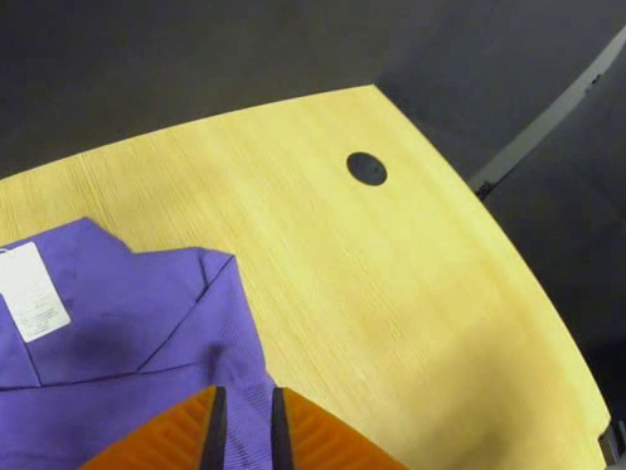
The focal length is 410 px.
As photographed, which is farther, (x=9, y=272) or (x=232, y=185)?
(x=232, y=185)

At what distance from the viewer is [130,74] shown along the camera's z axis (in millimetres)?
307

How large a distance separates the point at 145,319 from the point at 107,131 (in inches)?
8.99

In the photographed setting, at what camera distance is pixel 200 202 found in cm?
41.1

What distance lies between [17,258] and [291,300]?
0.274 meters

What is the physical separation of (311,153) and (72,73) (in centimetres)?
29.8

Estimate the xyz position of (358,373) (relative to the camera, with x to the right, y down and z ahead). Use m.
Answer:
(0.048, 0.154, 0.376)

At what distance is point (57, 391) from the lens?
0.856 feet

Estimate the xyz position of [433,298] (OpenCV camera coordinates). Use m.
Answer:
(0.142, 0.081, 0.451)

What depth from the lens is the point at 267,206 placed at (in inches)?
16.99

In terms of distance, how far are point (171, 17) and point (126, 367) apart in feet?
1.096

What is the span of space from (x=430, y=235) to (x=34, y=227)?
1.486 feet

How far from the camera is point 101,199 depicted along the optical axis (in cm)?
37.6

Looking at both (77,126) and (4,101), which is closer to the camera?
(4,101)

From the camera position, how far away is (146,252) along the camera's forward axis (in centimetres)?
36.4

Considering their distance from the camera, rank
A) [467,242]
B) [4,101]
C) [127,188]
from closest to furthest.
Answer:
[4,101], [127,188], [467,242]

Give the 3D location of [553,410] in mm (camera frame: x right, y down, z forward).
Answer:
(351, 270, 443)

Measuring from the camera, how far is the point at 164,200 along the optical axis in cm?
39.9

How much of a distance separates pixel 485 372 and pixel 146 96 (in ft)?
1.678

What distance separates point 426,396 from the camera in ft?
1.279

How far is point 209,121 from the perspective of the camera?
0.461 meters

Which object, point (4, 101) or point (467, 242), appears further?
point (467, 242)

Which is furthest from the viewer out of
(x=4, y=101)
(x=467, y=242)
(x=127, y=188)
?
(x=467, y=242)
